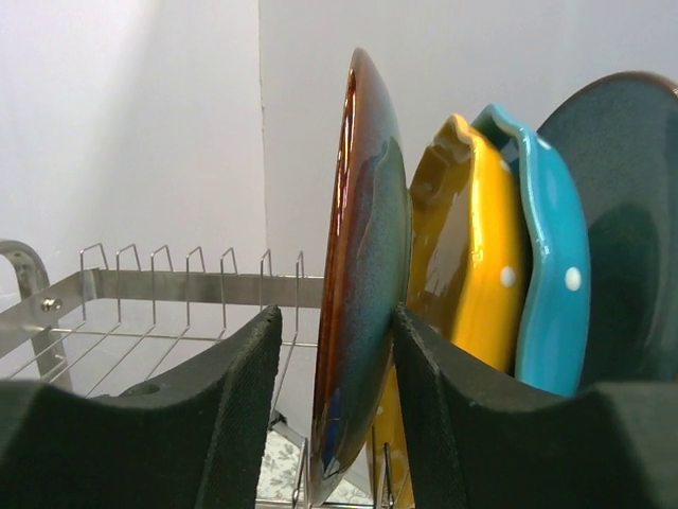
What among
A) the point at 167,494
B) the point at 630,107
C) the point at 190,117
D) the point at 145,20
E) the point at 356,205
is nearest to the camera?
the point at 167,494

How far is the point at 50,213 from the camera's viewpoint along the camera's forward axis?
16.53 inches

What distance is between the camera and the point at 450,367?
0.09 meters

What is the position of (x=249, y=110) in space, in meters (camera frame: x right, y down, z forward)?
(-0.125, -0.206, 0.576)

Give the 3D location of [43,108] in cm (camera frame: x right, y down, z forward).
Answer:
(-28.5, -14.5, 39.7)

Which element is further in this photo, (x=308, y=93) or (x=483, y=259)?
(x=308, y=93)

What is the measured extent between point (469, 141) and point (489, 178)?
2.2cm

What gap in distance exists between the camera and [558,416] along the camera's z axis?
0.04m

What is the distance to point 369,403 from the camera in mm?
136

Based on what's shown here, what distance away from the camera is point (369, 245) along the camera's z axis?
0.13 meters

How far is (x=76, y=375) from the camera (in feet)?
1.55

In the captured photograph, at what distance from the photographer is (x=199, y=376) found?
0.273 ft

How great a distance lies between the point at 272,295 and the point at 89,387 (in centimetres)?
29.9

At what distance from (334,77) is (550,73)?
0.25 metres

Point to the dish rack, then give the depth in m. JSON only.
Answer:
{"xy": [160, 284], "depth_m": 0.356}

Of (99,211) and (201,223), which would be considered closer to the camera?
(99,211)

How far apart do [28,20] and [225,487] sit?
0.47 meters

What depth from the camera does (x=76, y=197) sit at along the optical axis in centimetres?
43.5
